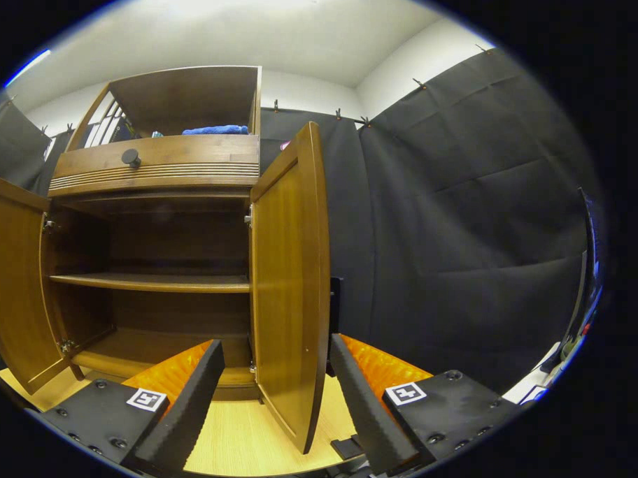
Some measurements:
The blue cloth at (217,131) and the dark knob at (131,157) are 23.4 centimeters apart.
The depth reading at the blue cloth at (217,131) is 46.4 centimeters.
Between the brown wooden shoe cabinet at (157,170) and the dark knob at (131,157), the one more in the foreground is the dark knob.
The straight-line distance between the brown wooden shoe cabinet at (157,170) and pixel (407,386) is 53.6 centimeters.
